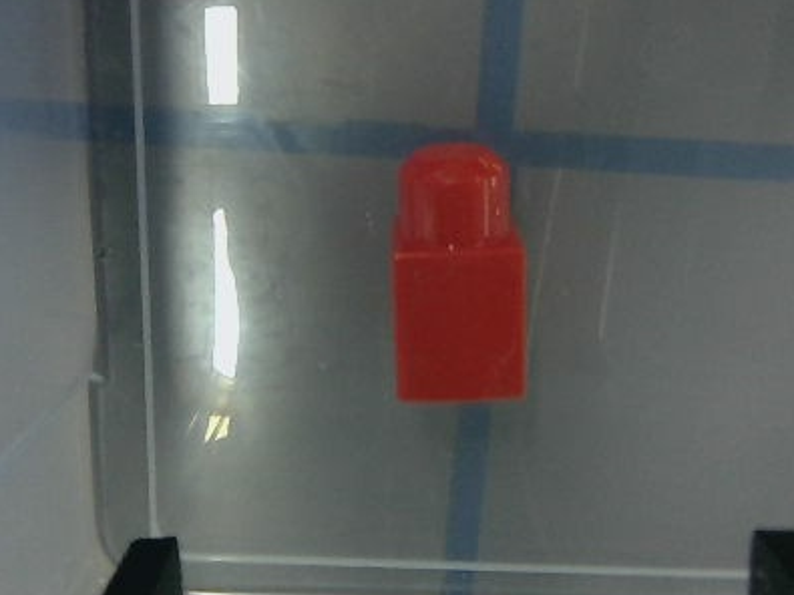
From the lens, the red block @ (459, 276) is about 22.2 centimeters away.
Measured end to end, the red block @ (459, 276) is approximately 6.4 centimeters.
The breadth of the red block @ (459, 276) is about 3.2 centimeters.
